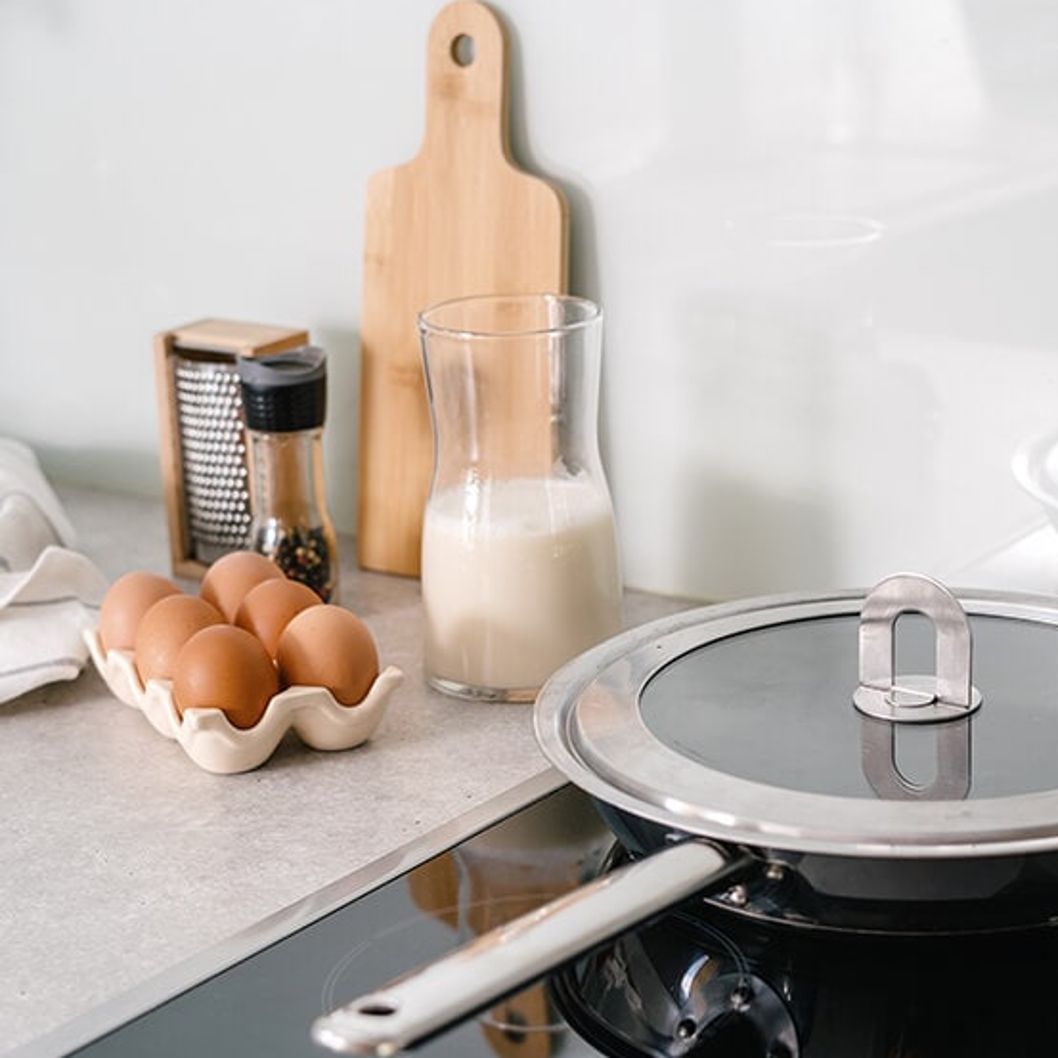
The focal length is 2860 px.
Operator: How far would I have to move to get from the glass carafe at pixel <515, 494> to the brown egg at pixel <224, 676> in a straight line (meters)? Digits only.
Robot: 0.17
Operator: Planning a pinch grasp on the brown egg at pixel <224, 676>: how wide is it (meters)? Digits only.
Robot: 0.05
Operator: Please tell me the depth of the box grater at pixel <207, 435> as seen from the camera. Answer in meters. Digits only.
Robot: 1.53
Operator: So how far away from us is the black frying pan at pixel <881, 773> in this picture (meters)? Digits only.
Robot: 1.12
Operator: Please estimate the real-world length of the glass carafe at pixel <515, 494>, taking its longest visible dimension. Answer in meters. Digits only.
Robot: 0.19
Operator: I want to know how far the brown egg at pixel <224, 676> is from the camera. Answer in meters. Digits only.
Robot: 1.27
Operator: Give your best guess for how wide the glass carafe at pixel <515, 494> is. Answer in meters. Digits only.
Robot: 0.08
Operator: Give your best guess for how wide the pepper shaker at pixel <289, 465> is. Answer in meters. Digits only.
Robot: 0.04
